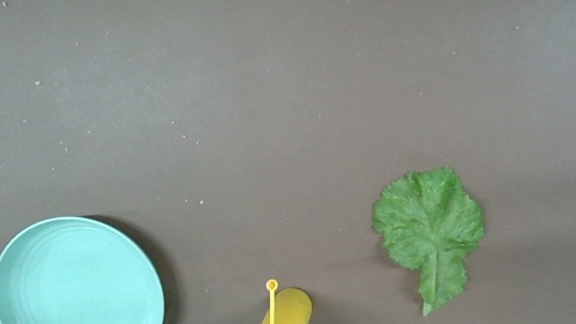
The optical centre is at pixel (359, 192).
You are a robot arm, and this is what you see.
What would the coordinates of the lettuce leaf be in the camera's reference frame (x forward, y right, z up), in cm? (51.7, 7.9, -3.4)
